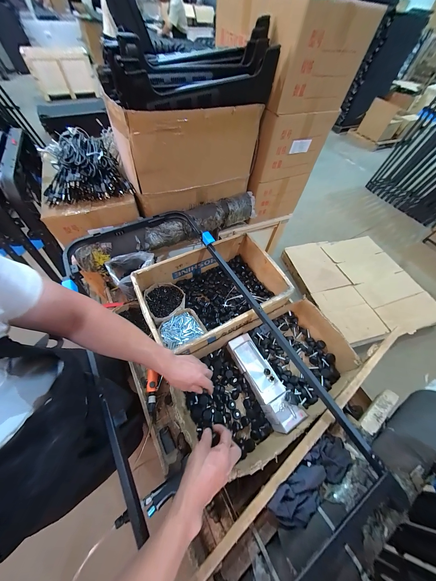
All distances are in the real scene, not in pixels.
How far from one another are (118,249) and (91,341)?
0.483m

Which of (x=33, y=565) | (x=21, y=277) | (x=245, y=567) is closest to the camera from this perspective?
(x=21, y=277)

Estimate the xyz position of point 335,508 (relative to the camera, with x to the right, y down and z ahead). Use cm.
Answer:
(25.0, 46.6, 41.1)

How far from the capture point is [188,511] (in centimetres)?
31.6

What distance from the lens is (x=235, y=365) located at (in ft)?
2.351

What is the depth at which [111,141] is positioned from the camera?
0.995m

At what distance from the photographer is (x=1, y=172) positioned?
62.7 cm

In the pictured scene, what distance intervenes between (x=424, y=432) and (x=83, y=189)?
1.326 m

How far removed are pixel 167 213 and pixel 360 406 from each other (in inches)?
40.49

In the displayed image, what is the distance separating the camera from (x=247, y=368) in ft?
2.207

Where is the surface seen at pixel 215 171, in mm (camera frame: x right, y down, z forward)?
(-12, -545, 878)

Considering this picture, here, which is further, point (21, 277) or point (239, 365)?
point (239, 365)

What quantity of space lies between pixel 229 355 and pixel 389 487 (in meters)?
0.485

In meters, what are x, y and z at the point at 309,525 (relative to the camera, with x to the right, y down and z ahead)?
(0.193, 0.492, 0.403)

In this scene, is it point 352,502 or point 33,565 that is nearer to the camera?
point 352,502

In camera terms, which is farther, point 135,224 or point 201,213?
point 201,213

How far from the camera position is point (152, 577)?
0.259 meters

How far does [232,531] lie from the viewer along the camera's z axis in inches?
15.59

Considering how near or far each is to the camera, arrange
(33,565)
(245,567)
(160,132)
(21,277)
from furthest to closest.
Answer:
1. (33,565)
2. (160,132)
3. (245,567)
4. (21,277)

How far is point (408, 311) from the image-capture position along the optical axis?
1525 millimetres

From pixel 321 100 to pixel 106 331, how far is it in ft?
3.680

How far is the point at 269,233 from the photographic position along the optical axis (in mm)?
1308

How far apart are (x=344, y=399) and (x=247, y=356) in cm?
29.5
